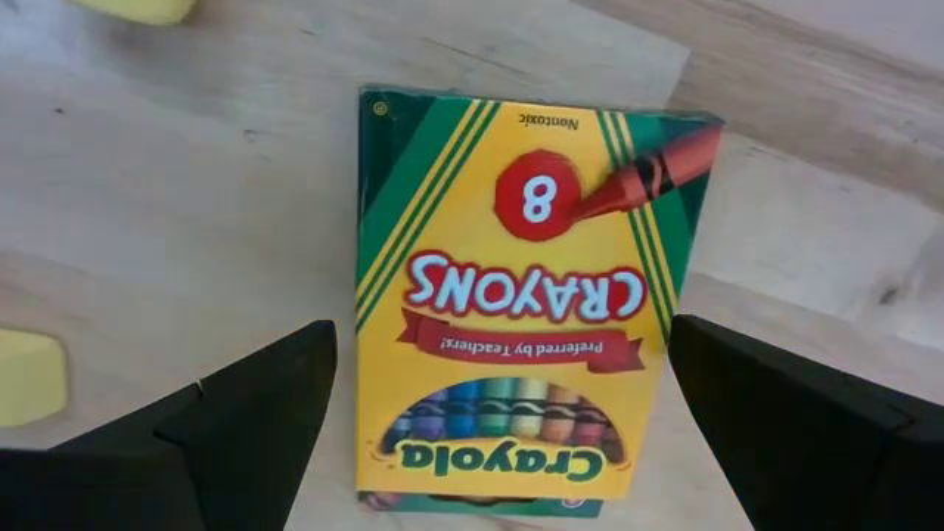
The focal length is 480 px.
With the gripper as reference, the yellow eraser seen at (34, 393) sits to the left.
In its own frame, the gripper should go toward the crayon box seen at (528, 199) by 0.1 cm right and 3.4 cm up.
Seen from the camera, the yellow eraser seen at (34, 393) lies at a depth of 11.5 cm.
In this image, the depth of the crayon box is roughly 9.5 cm.
